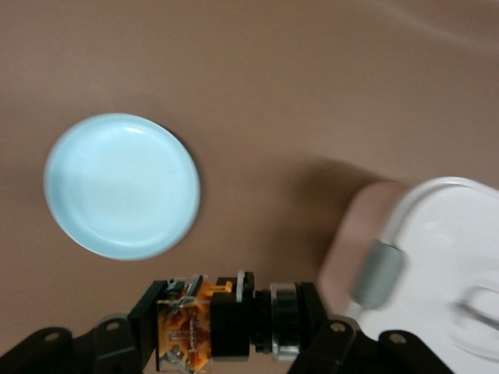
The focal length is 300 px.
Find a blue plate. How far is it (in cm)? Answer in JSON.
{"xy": [121, 186], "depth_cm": 39.0}
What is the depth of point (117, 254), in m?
0.40
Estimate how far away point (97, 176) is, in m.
0.38
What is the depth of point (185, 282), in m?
0.15
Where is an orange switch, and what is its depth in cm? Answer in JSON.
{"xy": [196, 322], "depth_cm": 13.1}
